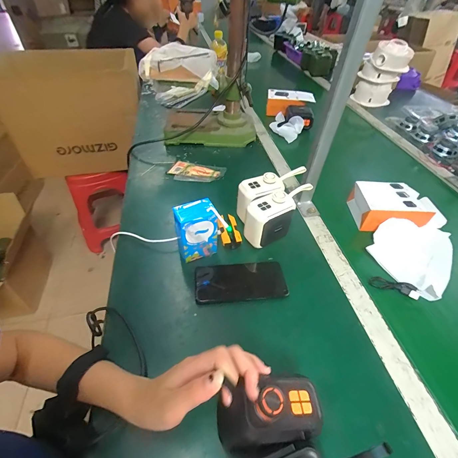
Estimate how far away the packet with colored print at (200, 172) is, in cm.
68.7
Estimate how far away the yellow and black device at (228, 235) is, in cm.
52.2
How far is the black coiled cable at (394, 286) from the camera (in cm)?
45.9
